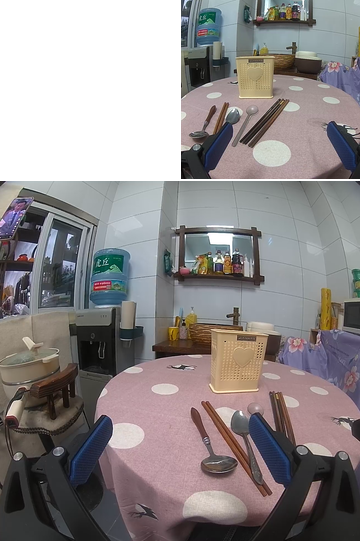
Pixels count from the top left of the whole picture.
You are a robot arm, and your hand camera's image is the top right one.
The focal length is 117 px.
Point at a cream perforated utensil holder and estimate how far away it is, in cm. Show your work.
Position in the image: (255, 78)
Endpoints: (237, 77), (273, 77)
Apparent size = 273 − 237 = 36 px
Physical size ≈ 13.0 cm
Depth = focal length × physical size ÷ apparent size = 117 × 13.0 ÷ 36 = 42.2 cm
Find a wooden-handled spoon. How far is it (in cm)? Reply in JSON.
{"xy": [203, 126], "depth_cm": 24.2}
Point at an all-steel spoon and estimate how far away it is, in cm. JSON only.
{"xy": [233, 115], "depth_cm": 28.6}
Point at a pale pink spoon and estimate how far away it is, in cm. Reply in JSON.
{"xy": [252, 110], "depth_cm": 32.9}
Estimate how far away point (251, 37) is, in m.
1.364
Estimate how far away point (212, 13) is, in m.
0.819
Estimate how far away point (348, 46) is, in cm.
119.7
